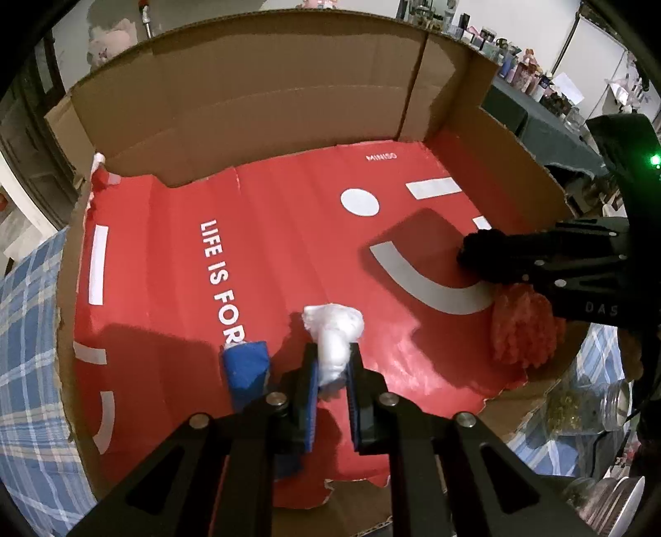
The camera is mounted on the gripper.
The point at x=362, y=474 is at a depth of 11 centimeters.
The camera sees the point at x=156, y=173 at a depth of 16 centimeters.
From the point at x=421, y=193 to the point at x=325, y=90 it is 13 centimeters.
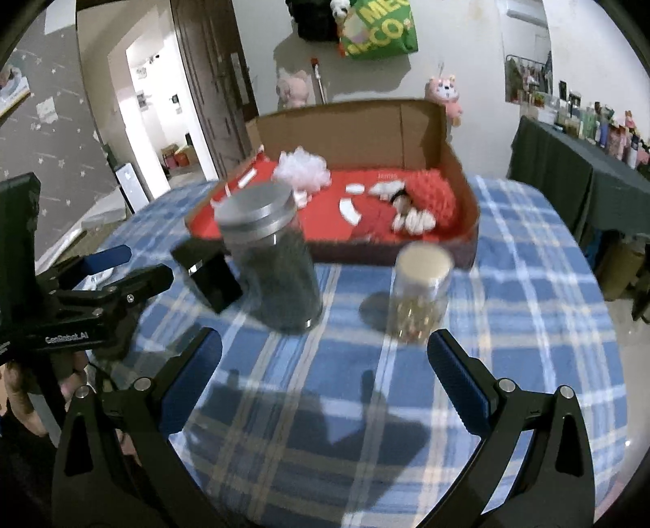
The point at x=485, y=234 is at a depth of 27 centimeters.
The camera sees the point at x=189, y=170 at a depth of 378 centimeters.
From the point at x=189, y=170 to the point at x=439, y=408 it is 469 centimeters.
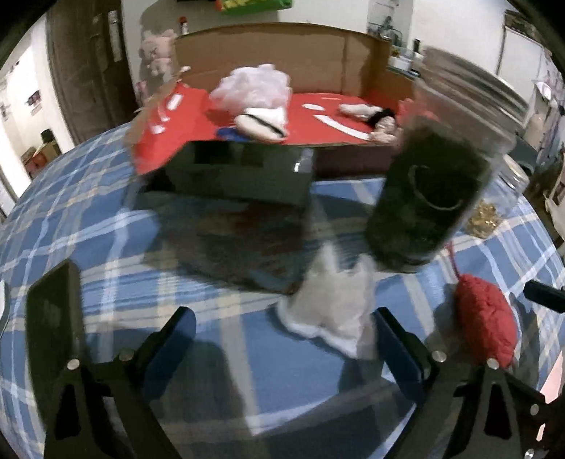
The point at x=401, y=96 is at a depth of 29 centimeters.
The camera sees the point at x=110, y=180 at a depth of 19 centimeters.
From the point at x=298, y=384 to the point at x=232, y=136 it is 20 centimeters.
